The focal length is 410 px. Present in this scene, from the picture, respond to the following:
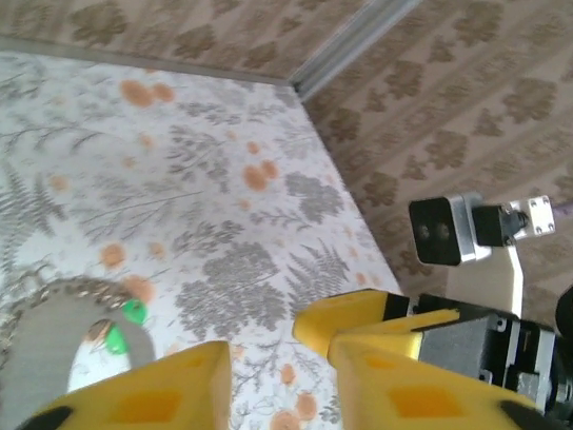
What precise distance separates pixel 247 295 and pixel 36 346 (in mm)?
212

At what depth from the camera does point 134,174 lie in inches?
16.71

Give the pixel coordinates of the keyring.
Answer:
(37, 360)

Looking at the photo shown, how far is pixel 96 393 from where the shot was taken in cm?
6.8

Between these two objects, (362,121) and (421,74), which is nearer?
(421,74)

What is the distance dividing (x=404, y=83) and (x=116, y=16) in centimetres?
46.6

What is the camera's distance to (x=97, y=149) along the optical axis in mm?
407

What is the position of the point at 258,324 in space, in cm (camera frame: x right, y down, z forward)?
(-3.0, 11.8, 44.7)

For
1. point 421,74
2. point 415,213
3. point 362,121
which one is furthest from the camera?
point 362,121

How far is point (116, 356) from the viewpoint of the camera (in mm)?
331

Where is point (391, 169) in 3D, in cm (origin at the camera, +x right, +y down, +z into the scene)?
(18.8, -8.3, 74.2)

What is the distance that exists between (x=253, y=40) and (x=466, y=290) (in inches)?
20.60

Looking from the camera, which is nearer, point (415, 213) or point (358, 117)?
point (415, 213)

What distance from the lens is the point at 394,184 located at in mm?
742

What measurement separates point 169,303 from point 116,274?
0.182 feet

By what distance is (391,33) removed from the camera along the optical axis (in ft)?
2.301

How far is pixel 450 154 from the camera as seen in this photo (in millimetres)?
676

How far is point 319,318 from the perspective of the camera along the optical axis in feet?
0.777
